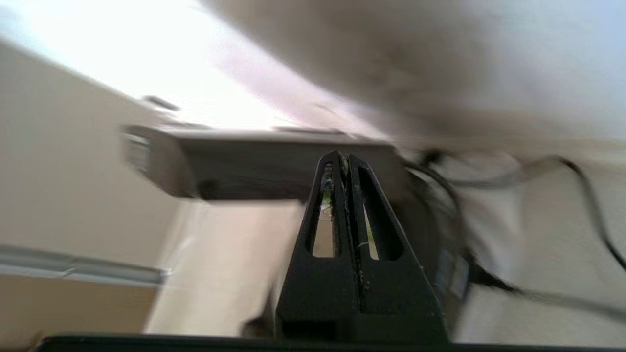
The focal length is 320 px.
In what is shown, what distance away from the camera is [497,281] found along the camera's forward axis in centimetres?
44.5

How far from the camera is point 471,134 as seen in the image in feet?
1.566

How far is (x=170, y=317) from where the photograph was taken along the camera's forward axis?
0.988 meters
